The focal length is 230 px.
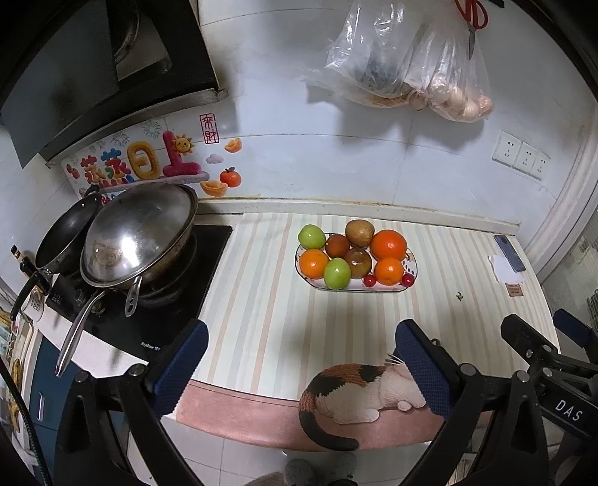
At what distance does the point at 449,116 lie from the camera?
0.318 m

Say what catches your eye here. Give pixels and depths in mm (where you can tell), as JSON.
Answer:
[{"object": "oval white plate", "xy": [410, 264], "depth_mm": 480}, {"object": "lidded wok", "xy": [138, 236], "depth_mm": 343}, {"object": "black pan", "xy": [65, 239]}, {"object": "stove", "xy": [150, 299], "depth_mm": 434}]

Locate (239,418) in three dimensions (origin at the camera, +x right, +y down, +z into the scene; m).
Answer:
(-0.104, 0.276, 0.303)

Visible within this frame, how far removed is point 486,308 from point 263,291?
0.533 metres

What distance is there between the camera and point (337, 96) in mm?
385

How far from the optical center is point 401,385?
0.330 metres

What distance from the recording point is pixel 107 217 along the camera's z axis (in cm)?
33.1

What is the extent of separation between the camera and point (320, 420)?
0.991ft

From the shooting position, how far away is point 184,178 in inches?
22.45

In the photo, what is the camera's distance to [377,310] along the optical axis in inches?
17.12

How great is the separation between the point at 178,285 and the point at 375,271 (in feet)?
1.423

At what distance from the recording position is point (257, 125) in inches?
17.78

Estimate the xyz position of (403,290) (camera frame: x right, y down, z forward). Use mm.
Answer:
(222, 80, 462)

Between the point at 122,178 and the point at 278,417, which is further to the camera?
the point at 122,178

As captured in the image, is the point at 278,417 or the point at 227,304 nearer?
the point at 278,417

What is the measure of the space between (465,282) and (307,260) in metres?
0.402

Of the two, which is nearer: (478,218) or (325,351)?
(325,351)

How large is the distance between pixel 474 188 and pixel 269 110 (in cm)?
57.8
